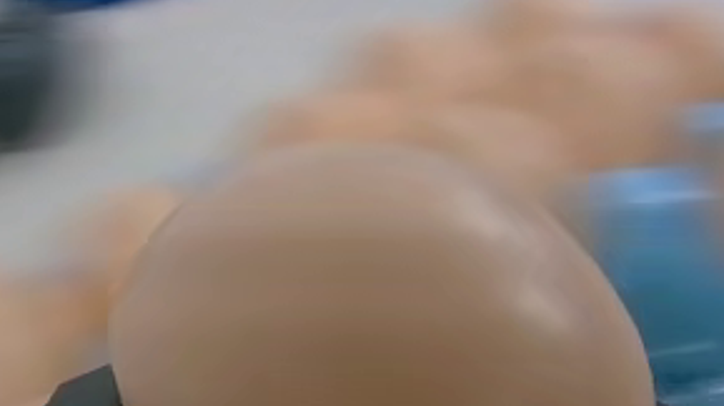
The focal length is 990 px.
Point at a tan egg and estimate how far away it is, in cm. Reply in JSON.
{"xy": [382, 372], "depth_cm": 7.0}
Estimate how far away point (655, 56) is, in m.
0.257
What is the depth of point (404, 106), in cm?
24.1
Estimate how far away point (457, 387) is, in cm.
6.9
